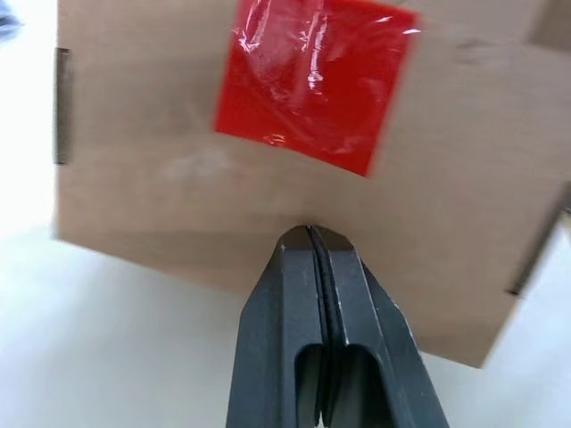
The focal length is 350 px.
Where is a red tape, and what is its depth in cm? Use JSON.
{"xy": [311, 79], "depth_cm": 8.2}
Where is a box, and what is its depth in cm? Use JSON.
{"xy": [161, 160], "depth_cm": 9.4}
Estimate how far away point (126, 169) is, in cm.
9.5
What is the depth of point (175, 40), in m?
0.085
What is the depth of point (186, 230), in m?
0.098
